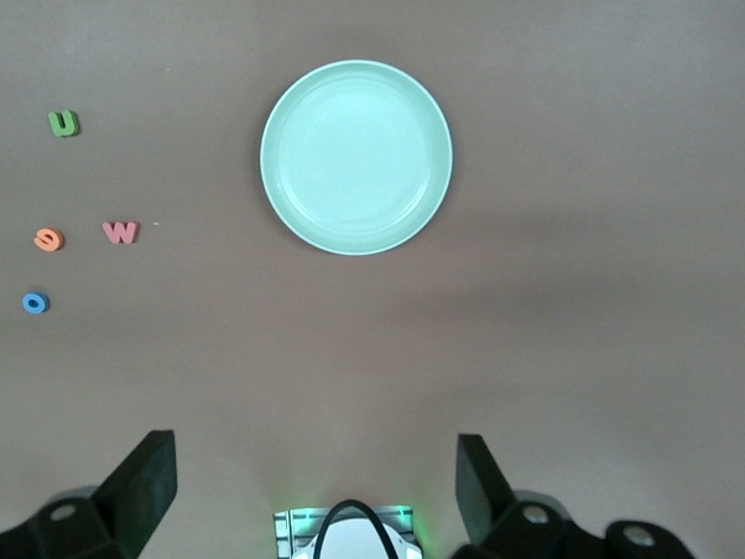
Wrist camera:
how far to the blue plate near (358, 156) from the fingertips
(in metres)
approximately 0.396 metres
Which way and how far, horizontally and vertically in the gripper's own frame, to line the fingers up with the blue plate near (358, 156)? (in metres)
right: 0.021 metres; up: 0.140 metres
